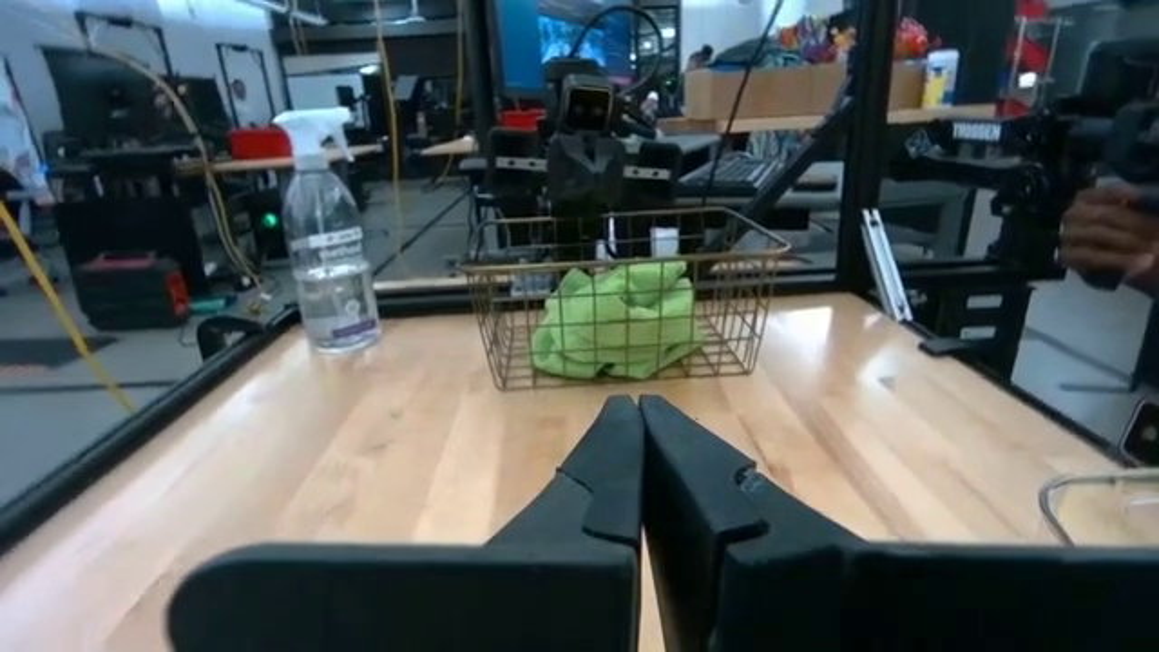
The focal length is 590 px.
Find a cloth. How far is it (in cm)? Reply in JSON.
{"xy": [618, 328], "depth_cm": 53.0}
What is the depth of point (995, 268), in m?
0.77
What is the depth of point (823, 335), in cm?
64.4
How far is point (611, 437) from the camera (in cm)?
8.6
